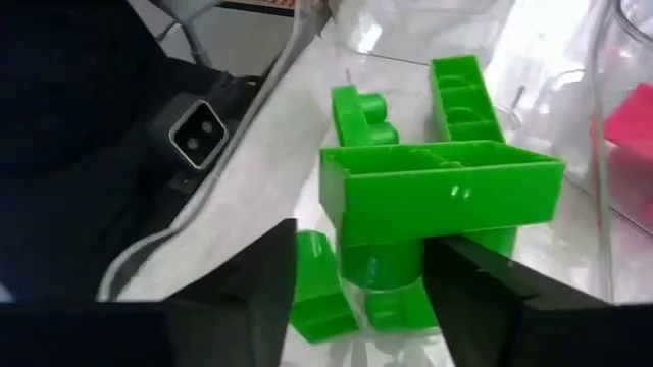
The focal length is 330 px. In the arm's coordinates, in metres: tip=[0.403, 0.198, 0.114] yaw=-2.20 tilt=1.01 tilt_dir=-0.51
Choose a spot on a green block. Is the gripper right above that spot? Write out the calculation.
Green block: at (439, 194)
Going straight down, the gripper lands at: (357, 237)
Gap right in the image ~ 0.023 m
Gap up in the image ~ -0.004 m
Image right, in the arm's axes = (cos(yaw), sin(yaw)) = (cos(-2.20), sin(-2.20)) = (-0.589, -0.808)
Image up, in the arm's axes = (-sin(yaw), cos(yaw)) = (0.808, -0.589)
Move = gap right * image right + gap up * image up = 0.023 * (-0.589, -0.808) + (-0.004) * (0.808, -0.589) = (-0.017, -0.016) m
Target = tip + move = (0.403, 0.198) + (-0.017, -0.016) = (0.386, 0.182) m
Distance to move = sqrt((-0.017)**2 + (-0.016)**2) = 0.023 m
Lined up (within 0.02 m)? 0.023 >= 0.02, so no
